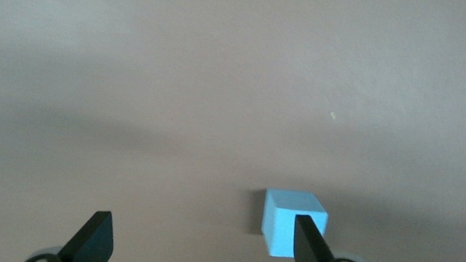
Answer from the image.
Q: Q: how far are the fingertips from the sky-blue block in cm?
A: 21.3
